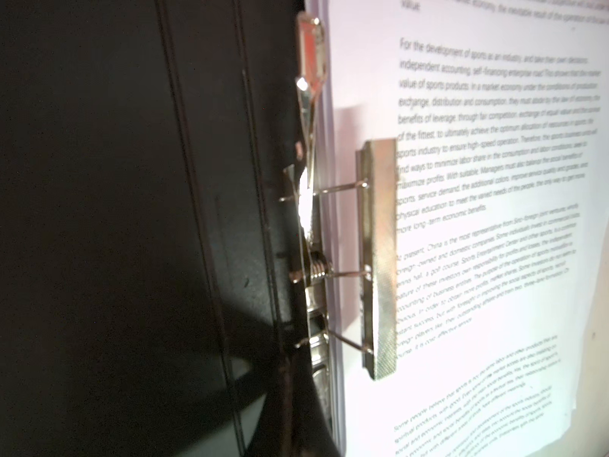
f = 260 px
Between the spot at pixel (444, 269) and the spot at pixel (128, 358), the one that comes first in depth is the spot at pixel (128, 358).
The spot at pixel (268, 230) lies at roughly 8.5 cm from the camera.
Between the spot at pixel (274, 245) and the spot at pixel (113, 71), the one more in the foreground is the spot at pixel (113, 71).
Looking through the camera, the spot at pixel (112, 305) is about 6.8 cm away.
The spot at pixel (576, 18) is at a depth of 12.9 cm.
